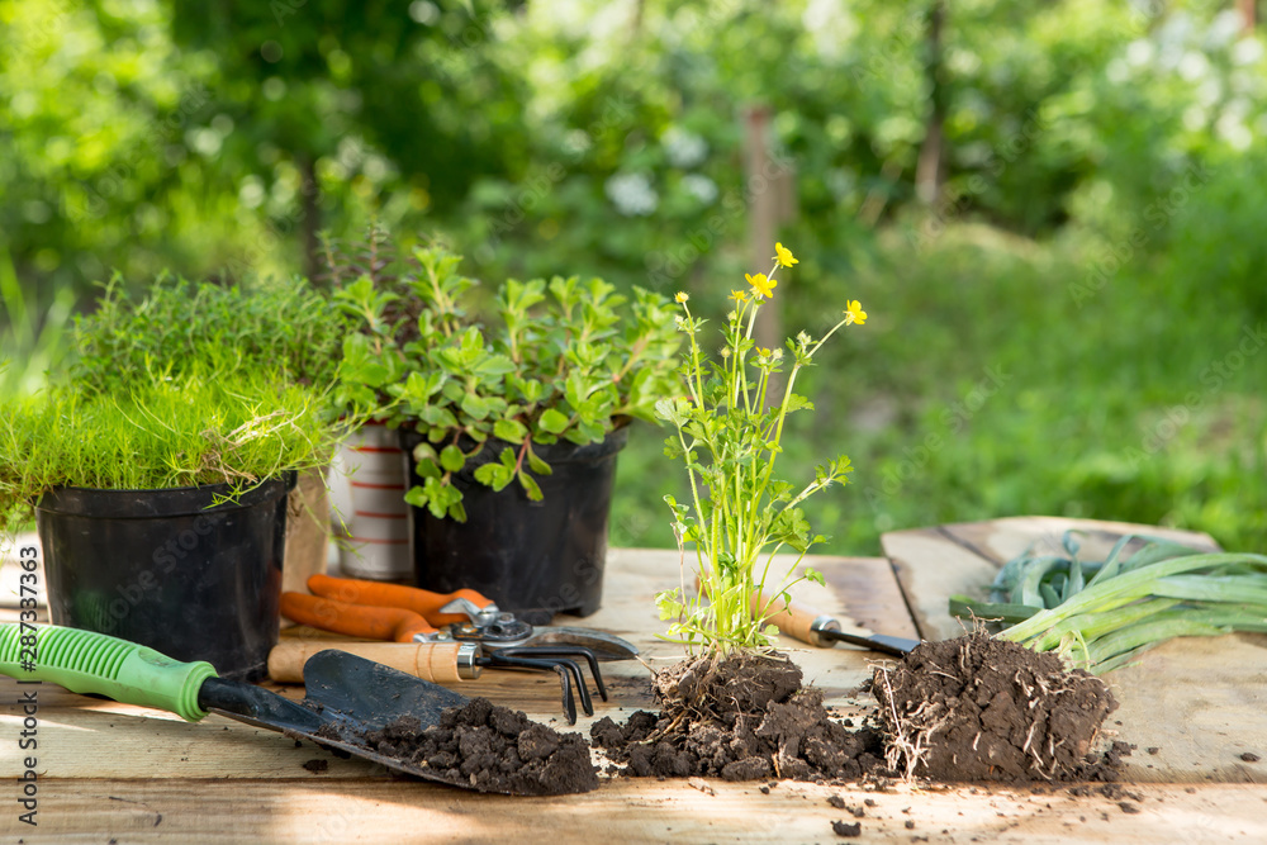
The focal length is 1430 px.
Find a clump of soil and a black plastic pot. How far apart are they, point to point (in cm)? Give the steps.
Clump of soil: at (738, 726), depth ≈ 69.6 cm
Black plastic pot: at (170, 569), depth ≈ 74.0 cm
Offset in the image plane ≈ 30.0 cm
Depth offset = 74.0 - 69.6 = 4.4 cm
Total distance = sqrt(offset in the image plane^2 + depth offset^2) = sqrt(30.0^2 + 4.4^2) = 30.3 cm
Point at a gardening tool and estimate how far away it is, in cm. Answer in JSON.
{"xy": [447, 639], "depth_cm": 78.8}
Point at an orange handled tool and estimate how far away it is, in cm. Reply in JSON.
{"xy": [399, 597], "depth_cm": 83.9}
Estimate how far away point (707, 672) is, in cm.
71.1
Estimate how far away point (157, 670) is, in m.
0.701
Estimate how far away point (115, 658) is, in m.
0.709
